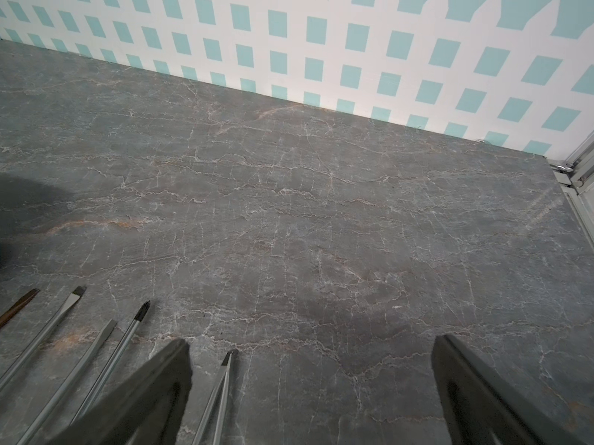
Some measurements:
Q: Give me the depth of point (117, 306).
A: Roughly 20.7 cm from the viewpoint.
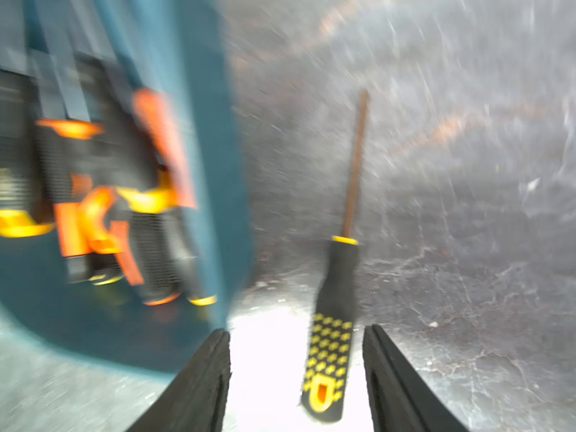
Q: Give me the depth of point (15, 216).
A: Roughly 14.3 cm from the viewpoint.
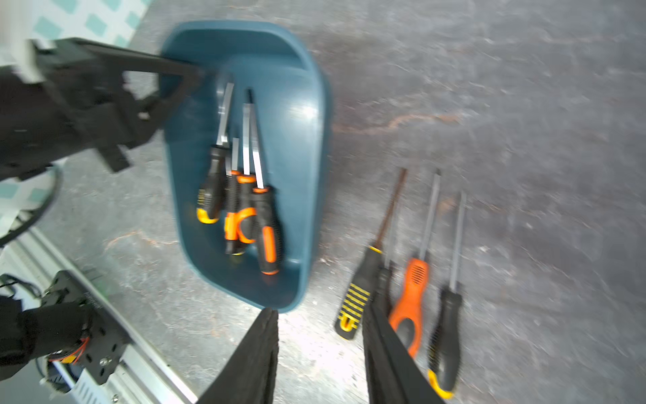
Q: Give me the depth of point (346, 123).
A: Roughly 31.3 cm from the viewpoint.
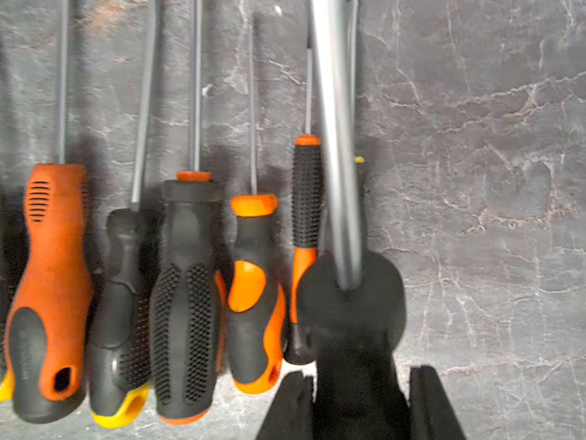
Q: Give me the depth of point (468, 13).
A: Roughly 16.6 cm from the viewpoint.
